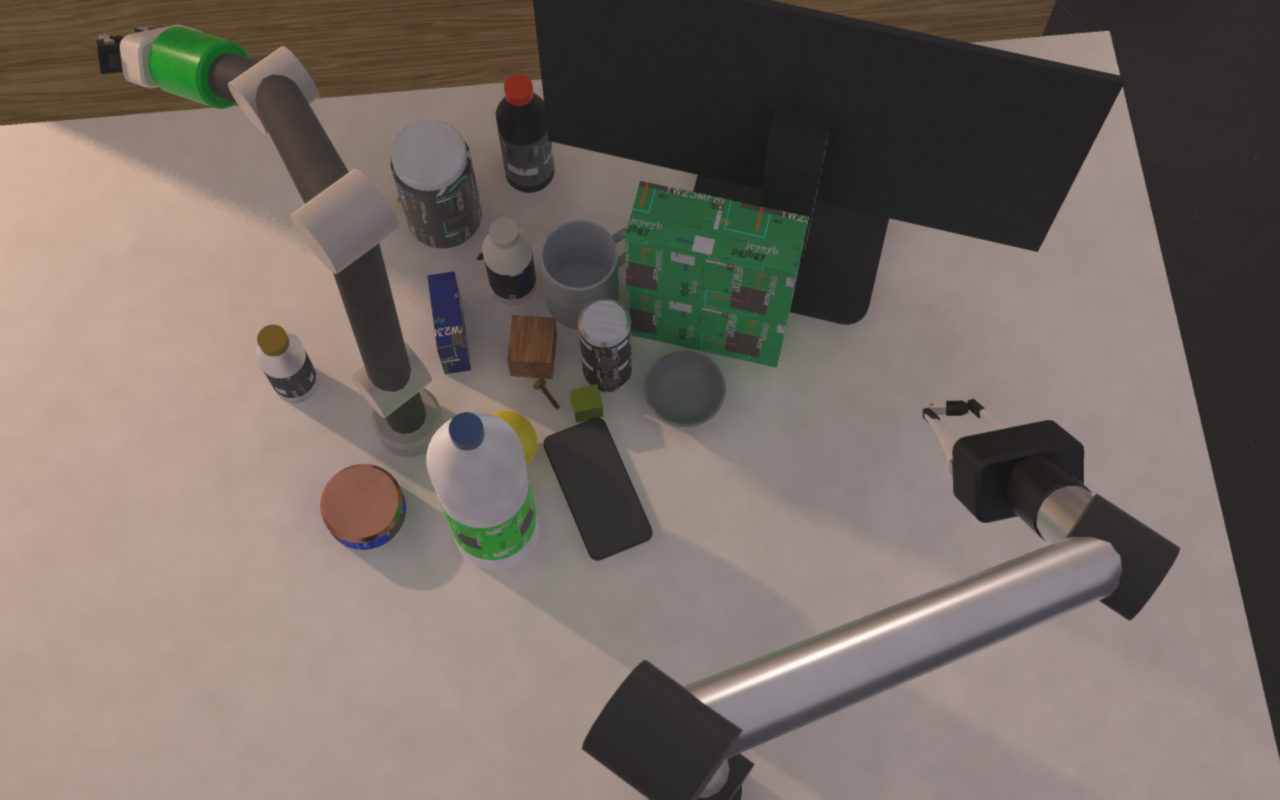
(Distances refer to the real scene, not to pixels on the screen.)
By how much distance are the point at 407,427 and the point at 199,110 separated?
0.49 m

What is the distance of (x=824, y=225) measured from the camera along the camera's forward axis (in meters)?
1.81

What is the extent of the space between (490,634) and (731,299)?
418 mm

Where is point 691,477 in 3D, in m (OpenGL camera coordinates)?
(0.054, -0.082, -1.716)

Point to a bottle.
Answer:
[509,262]

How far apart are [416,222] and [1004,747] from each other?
0.82 meters

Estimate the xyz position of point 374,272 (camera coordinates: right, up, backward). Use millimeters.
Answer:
(-211, 101, -1292)

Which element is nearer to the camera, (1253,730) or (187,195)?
(1253,730)

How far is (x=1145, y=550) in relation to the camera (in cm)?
114.5

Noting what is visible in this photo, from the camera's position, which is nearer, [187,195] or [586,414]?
[586,414]

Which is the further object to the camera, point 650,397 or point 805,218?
point 650,397

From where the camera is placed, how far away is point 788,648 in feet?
3.28

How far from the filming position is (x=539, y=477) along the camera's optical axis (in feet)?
5.63

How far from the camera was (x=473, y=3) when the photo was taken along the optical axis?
2017 millimetres

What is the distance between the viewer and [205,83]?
1498 mm

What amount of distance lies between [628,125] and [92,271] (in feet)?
2.06

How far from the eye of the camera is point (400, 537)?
1.69m

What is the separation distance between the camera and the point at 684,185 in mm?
1839
